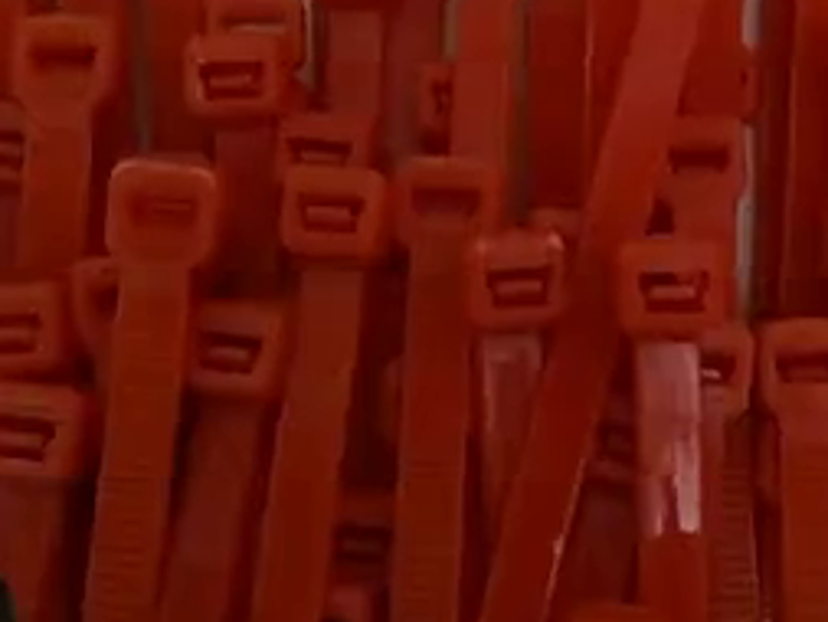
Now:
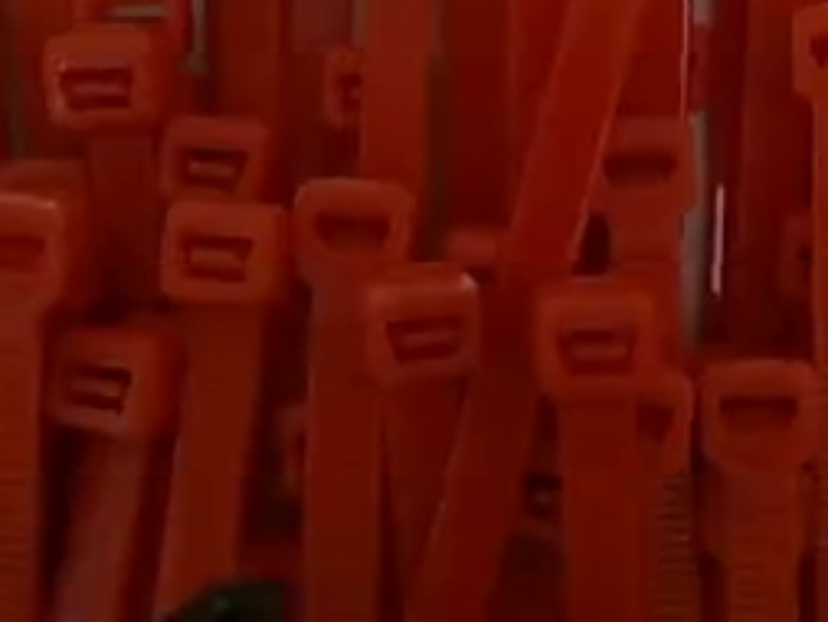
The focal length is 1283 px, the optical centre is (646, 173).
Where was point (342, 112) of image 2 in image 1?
[435, 116]
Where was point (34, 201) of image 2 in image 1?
[189, 169]
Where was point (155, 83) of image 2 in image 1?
[279, 80]
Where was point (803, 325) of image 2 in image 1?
out of view
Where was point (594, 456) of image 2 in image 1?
[666, 399]
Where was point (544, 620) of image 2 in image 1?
[618, 556]
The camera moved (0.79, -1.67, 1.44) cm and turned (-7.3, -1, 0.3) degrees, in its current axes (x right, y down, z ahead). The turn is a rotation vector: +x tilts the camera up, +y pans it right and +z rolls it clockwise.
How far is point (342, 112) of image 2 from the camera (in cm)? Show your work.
Match in image 1: (435, 116)
Lens distortion: small
Corrected for the turn = (435, 116) rotated by (7.3, 1, -0.3) degrees = (454, -48)
Disparity in y = -48 - 112 = -160 px
Pixels from centre = -48 - 173 = -221 px
Depth = (focal length × move down - pixels from centre × move ahead) / disparity = (1283 × (-1.67) - (-221) × 1.44) / (-160) = (-2142.61 - (-318.24)) / (-160) = -1824.37 / (-160) = 11.4 cm
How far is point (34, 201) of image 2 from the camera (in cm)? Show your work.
Match in image 1: (189, 169)
Lens distortion: small
Corrected for the turn = (189, 169) rotated by (7.3, 1, -0.3) degrees = (210, 7)
Disparity in y = 7 - 201 = -194 px
Pixels from centre = 7 - 173 = -166 px
Depth = (focal length × move down - pixels from centre × move ahead) / disparity = (1283 × (-1.67) - (-166) × 1.44) / (-194) = (-2142.61 - (-239.04)) / (-194) = -1903.57 / (-194) = 9.8 cm
